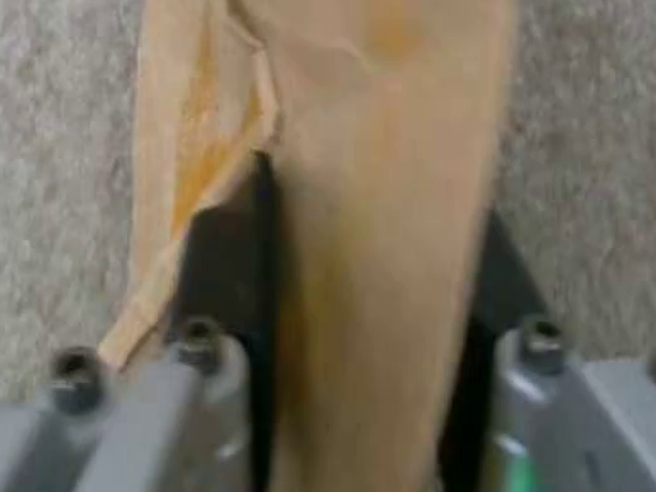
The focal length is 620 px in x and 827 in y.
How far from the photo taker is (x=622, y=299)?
129 millimetres

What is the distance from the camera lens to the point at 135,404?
2.84 inches

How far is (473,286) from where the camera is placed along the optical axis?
9.8cm

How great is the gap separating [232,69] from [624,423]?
0.102 m

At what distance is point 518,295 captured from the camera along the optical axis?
0.097m

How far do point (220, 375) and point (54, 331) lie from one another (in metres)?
0.119

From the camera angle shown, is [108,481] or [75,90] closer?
[108,481]

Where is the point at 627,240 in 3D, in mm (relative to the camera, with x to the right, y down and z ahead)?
(60, -1, 130)

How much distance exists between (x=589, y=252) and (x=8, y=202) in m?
0.172

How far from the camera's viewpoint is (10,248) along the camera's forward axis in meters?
0.192

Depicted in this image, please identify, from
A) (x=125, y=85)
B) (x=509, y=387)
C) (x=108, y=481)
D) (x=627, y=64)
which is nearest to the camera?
(x=108, y=481)

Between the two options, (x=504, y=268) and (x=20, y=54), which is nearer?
(x=504, y=268)

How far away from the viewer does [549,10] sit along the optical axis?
0.466ft

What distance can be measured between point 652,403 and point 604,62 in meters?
0.079

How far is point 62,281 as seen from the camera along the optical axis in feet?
0.598

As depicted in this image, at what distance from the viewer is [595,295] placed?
0.131 m

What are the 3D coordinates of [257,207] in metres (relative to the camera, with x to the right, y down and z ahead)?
(-0.013, -0.005, 0.115)

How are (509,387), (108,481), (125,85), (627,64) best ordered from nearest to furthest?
1. (108,481)
2. (509,387)
3. (627,64)
4. (125,85)

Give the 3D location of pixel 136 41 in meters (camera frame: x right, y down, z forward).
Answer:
(-0.059, -0.048, 0.185)

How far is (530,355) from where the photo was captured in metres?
0.087

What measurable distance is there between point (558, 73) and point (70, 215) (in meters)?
0.140

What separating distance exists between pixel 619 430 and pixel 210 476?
4.9cm
